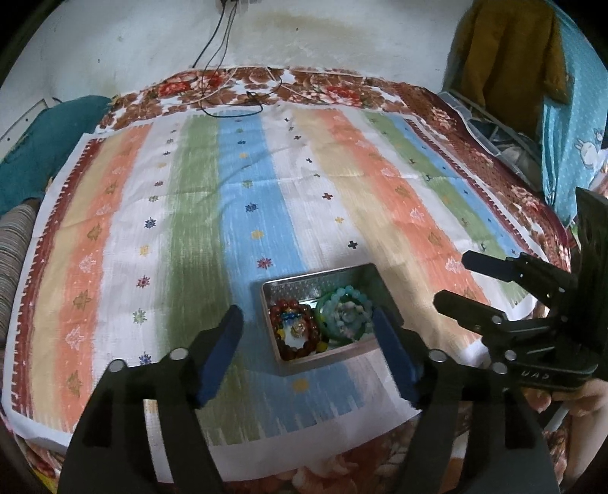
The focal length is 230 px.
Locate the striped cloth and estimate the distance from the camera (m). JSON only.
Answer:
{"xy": [236, 213], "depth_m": 0.382}

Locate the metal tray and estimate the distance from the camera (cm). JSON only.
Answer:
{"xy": [304, 283], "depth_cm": 27.3}

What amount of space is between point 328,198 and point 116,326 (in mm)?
414

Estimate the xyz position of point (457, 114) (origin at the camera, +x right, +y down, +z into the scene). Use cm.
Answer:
(80.4, -73.6, 90.9)

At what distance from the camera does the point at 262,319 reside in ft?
0.931

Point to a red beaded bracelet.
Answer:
[281,308]

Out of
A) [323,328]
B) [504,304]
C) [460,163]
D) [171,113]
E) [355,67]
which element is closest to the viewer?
[323,328]

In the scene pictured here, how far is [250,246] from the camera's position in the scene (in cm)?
34.8

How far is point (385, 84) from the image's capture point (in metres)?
0.899

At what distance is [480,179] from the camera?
2.138ft

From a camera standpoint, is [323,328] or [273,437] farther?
[323,328]

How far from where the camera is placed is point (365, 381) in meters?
0.243

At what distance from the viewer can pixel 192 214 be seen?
36.5 centimetres

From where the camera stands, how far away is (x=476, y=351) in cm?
27.3

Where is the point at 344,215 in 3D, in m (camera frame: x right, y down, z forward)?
(0.065, -0.064, 0.414)

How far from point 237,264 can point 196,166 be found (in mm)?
271

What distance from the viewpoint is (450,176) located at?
606 mm

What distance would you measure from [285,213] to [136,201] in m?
0.299

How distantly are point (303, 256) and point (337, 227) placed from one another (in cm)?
8.7

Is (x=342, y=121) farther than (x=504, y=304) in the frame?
Yes
